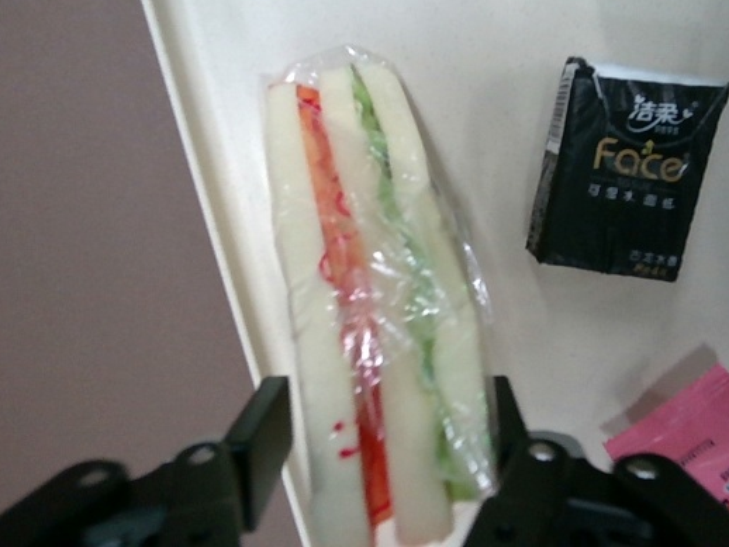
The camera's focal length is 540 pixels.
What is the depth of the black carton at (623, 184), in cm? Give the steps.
True size: about 6.7 cm
Edges: (604, 273), (647, 72)
Size in the image = sqrt((647 - 604)^2 + (273 - 72)^2) = 206 px
Depth = focal length * true size / size in the image = 540 * 6.7 / 206 = 17.6 cm
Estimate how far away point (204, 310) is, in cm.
21.4
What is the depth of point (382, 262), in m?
0.149
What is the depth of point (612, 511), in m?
0.095
